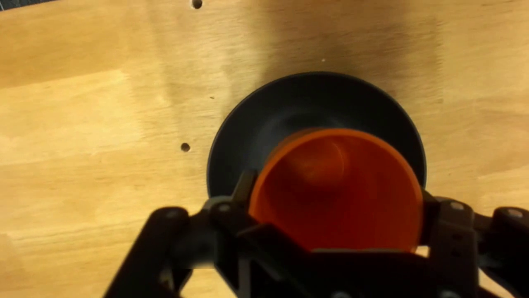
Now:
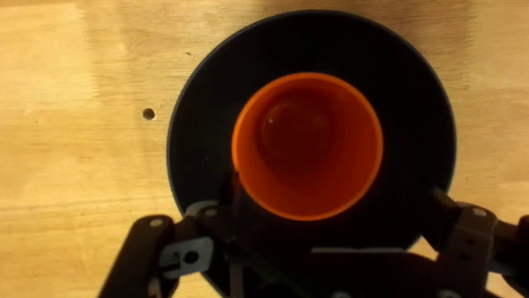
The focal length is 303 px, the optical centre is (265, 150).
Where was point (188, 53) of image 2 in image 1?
[212, 97]
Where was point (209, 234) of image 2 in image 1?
on the gripper
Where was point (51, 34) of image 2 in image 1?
[105, 94]
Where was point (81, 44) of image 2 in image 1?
[129, 99]
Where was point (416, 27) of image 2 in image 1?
[394, 57]
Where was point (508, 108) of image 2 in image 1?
[478, 114]
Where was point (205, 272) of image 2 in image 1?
on the gripper
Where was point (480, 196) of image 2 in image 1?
[462, 187]
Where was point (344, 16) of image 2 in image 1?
[329, 72]
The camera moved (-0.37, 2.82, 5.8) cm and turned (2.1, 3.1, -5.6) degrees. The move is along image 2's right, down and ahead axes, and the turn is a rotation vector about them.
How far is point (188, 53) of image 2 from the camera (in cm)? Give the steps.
In image 1: (212, 97)
Lens distortion: small
Corrected for the turn = (212, 97) rotated by (-2.1, -3.1, 5.6) degrees = (200, 102)
Shift in y = 102 − 53 = 49 px
Pixels from centre = 102 − 150 = -48 px
Depth = (focal length × move down − pixels from centre × move ahead) ÷ shift = (303 × 2.82 − (-48) × 5.8) ÷ 49 = (854.46 − (-278.4)) ÷ 49 = 1132.86 ÷ 49 = 23.1 cm
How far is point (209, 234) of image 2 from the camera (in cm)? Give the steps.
In image 1: it moves with the camera, so can't triangulate
Depth by eye ≈ 10.5 cm
